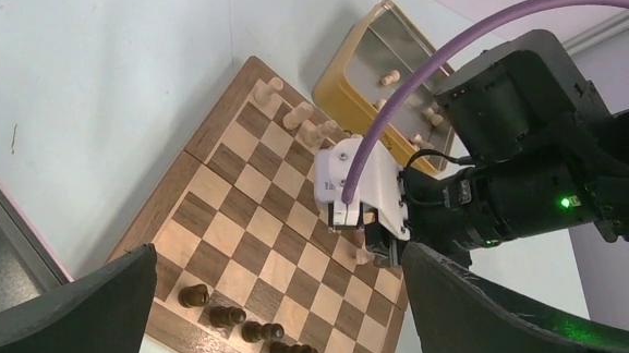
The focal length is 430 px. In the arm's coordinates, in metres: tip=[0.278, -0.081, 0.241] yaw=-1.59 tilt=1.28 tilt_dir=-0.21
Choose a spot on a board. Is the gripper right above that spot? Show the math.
Board: pixel (232, 221)
Going straight down, the gripper lands at: (130, 300)
Offset right in the picture ≈ 0.076 m
Offset up in the picture ≈ 0.069 m
Picture right, in the arm's axes = (cos(yaw), sin(yaw)) = (cos(-1.59), sin(-1.59)) = (-0.019, -1.000)
Picture up, in the arm's axes = (-sin(yaw), cos(yaw)) = (1.000, -0.019)
Move = offset right * picture right + offset up * picture up = 0.076 * (-0.019, -1.000) + 0.069 * (1.000, -0.019) = (0.068, -0.077) m
Target = tip + move = (0.278, -0.081) + (0.068, -0.077) = (0.346, -0.158) m
Distance to move = sqrt(0.068^2 + (-0.077)^2) = 0.103 m
Lined up (within 0.02 m)? 0.103 >= 0.02, so no
